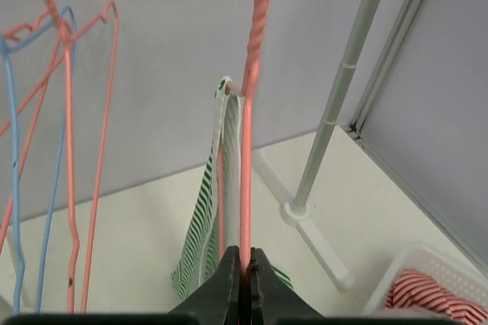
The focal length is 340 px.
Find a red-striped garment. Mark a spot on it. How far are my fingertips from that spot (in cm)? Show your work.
Where the fingertips would meet: pixel (248, 255), depth ≈ 14.9 cm
Red-striped garment: pixel (414, 288), depth ≈ 53.0 cm
Ahead = object depth − fingertip depth = 53.0 − 14.9 = 38.1 cm
Right of the fingertips ≈ 25.7 cm
Down from the fingertips ≈ 10.2 cm
Straight-line distance = √(ahead² + right² + down²) = √(38.1² + 25.7² + 10.2²) = 47.1 cm
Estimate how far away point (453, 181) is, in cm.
76.7
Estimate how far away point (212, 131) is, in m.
0.709
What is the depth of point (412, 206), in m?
0.778
